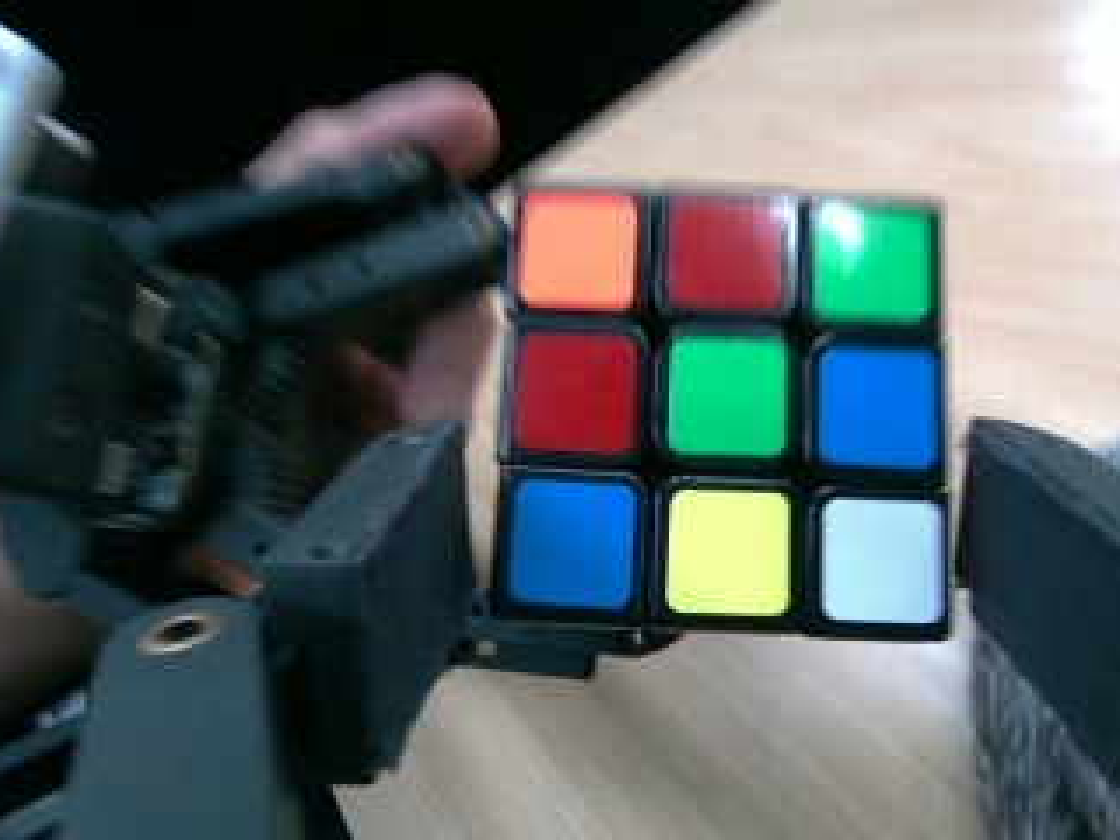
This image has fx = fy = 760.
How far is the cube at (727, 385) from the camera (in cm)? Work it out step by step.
True span ≈ 6.5 cm
Opposite edges: (719, 629), (735, 192)
Span in pixels = √((735 − 719)² + (629 − 192)²) = 437 px
Depth = focal length × true span ÷ span in pixels = 760 × 6.5 ÷ 437 = 11.3 cm
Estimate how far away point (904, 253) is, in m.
0.115
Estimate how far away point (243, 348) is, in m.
0.146
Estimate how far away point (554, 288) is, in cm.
11.6
